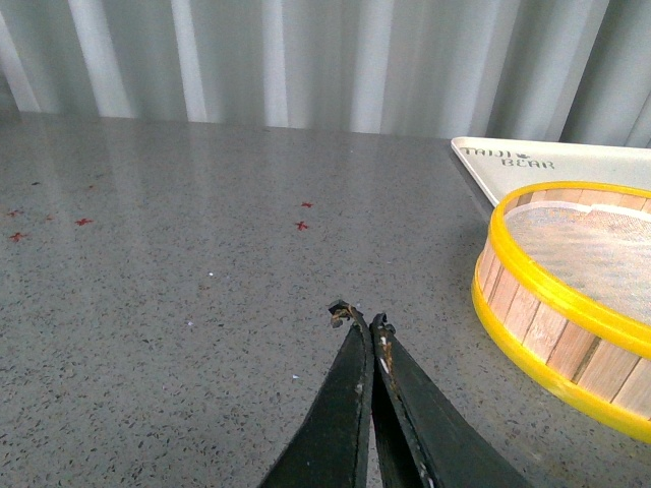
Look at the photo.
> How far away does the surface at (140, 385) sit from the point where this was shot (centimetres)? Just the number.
23.2
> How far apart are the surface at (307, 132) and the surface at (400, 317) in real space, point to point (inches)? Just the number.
19.1
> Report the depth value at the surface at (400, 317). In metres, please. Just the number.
0.295
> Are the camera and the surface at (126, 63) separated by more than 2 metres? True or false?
false
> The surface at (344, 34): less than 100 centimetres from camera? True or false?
true
